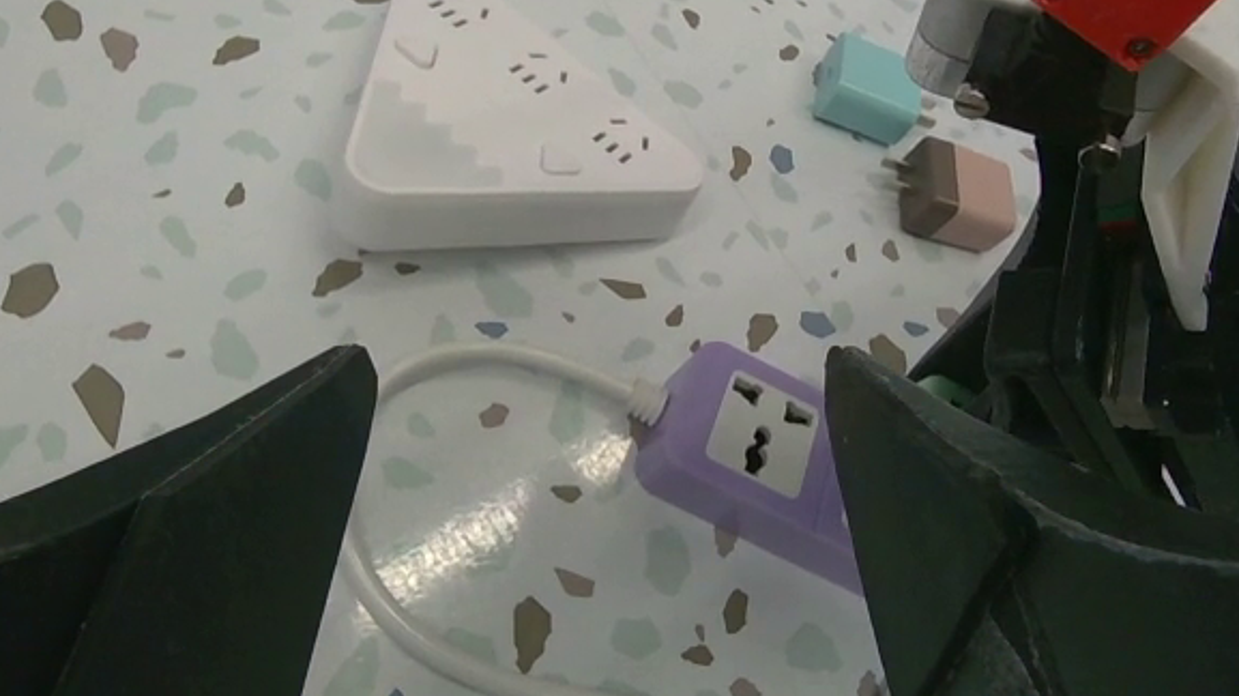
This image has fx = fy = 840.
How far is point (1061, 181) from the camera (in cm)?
18.1
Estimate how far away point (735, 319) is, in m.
0.33
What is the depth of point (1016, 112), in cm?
12.6
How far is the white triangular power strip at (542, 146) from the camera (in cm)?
29.7
